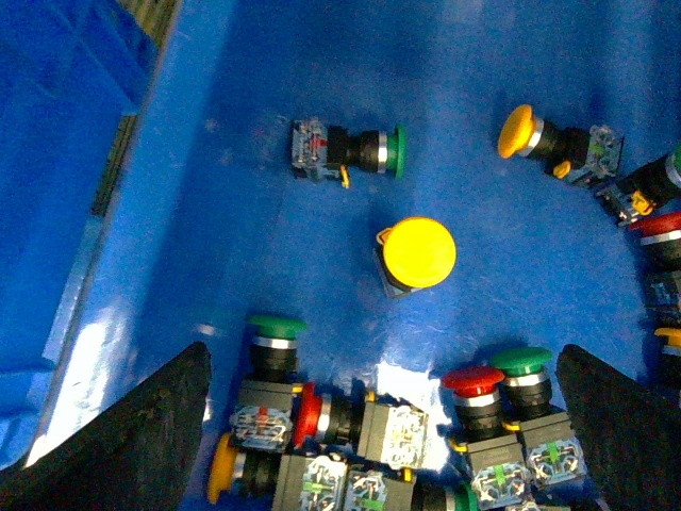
Edge to edge, how wide is the yellow button at (419,253) in centimetres?
3.6 cm
If I drew a straight line from the yellow button at (419,253) to the red button at (472,379), how long would it be in centimetres?
8.4 cm
Looking at this picture, how long is the red button at (472,379) in centimetres?
3.4 cm
